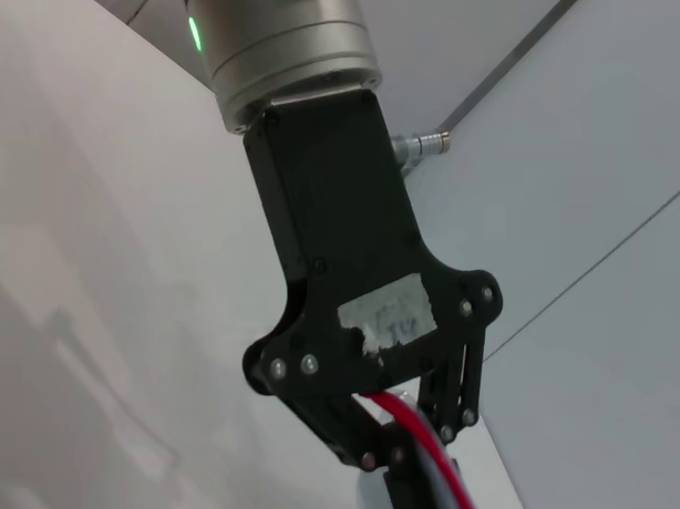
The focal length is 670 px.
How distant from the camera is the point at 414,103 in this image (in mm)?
851

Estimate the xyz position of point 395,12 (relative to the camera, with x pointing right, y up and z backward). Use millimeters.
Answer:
(60, 260, -726)

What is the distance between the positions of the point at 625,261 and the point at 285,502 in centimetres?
43.6

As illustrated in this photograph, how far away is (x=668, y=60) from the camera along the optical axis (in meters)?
0.655

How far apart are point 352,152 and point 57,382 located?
0.167 metres

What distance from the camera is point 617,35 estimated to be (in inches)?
28.64

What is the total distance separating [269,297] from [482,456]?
303mm

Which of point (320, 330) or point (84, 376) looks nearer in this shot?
point (320, 330)

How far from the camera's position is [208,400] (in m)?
0.349

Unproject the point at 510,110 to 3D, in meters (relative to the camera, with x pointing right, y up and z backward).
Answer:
(0.211, 0.179, -0.831)

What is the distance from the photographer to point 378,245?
21.1cm

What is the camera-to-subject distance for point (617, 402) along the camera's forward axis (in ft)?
1.969

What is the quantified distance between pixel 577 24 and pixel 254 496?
2.224 ft

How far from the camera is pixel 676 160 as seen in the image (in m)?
0.614

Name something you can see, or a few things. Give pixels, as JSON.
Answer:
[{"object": "red strip", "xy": [439, 461]}]

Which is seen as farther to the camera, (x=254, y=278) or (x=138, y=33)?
(x=138, y=33)

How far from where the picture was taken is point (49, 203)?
36.3 centimetres

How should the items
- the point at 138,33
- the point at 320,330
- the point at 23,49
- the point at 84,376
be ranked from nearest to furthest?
the point at 320,330 → the point at 84,376 → the point at 23,49 → the point at 138,33
